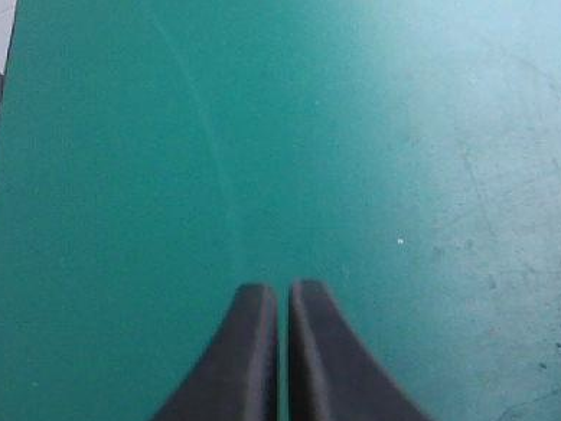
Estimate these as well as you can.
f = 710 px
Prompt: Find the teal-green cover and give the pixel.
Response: <469, 126>

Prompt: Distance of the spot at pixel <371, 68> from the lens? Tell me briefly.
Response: Close to 496 mm.

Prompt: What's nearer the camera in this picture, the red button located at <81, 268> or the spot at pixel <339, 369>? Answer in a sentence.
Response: The camera can't see the red button from here.

